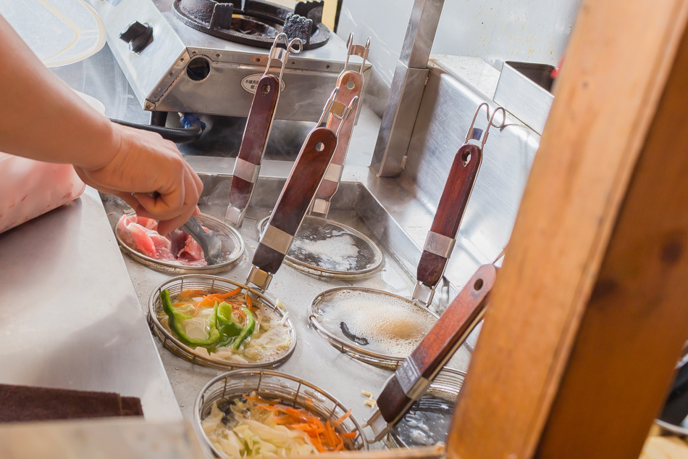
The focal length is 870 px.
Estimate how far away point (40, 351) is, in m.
0.644
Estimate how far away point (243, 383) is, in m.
0.721
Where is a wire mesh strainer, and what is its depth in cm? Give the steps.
Pixel: (279, 393)
Opposite edges: (202, 389), (360, 425)
Apparent size = sqrt((360 - 202)**2 + (425 - 389)**2) = 162 px
Actual size ~ 13.5 cm
Depth = focal length * actual size / apparent size = 870 * 13.5 / 162 = 72.5 cm
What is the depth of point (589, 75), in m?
0.411
